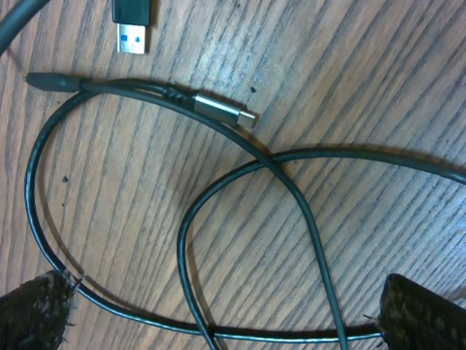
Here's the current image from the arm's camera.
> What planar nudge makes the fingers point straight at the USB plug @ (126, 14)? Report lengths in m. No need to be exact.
Move 0.05 m to the left and 0.08 m up.
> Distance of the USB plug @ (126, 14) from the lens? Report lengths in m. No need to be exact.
0.14 m, roughly.
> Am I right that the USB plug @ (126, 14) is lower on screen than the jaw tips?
No.
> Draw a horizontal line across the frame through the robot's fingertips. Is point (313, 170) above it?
Yes.
